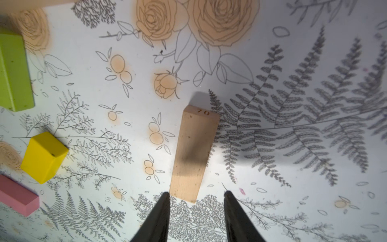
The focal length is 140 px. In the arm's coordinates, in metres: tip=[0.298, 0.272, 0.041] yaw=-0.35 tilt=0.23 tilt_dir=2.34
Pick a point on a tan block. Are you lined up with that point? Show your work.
Tan block: at (194, 152)
Going straight down, the gripper lands at: (200, 182)
Error right in the picture ≈ -0.005 m
Error up in the picture ≈ 0.025 m
Picture right, in the arm's axes = (cos(yaw), sin(yaw)) = (cos(-0.35), sin(-0.35)) = (0.939, -0.343)
Picture up, in the arm's axes = (-sin(yaw), cos(yaw)) = (0.343, 0.939)
Move = error right × picture right + error up × picture up = -0.005 × (0.939, -0.343) + 0.025 × (0.343, 0.939) = (0.004, 0.025) m
Target = tip + move = (0.298, 0.272) + (0.004, 0.025) = (0.302, 0.297) m
Length of the move = √(0.004² + 0.025²) = 0.025 m
Lined up (within 0.02 m)? 0.025 ≥ 0.02, so no
